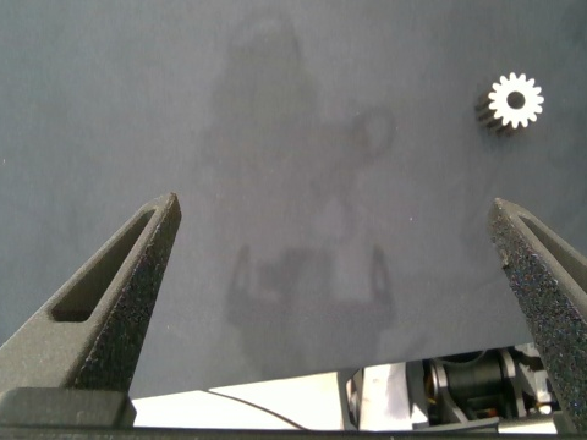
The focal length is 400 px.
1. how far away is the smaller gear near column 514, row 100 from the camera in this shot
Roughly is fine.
About 0.31 m
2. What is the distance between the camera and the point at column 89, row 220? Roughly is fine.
About 0.33 m
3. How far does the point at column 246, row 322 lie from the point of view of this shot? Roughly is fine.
About 0.32 m
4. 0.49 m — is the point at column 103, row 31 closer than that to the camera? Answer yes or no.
Yes
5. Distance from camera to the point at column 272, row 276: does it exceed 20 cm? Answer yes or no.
Yes
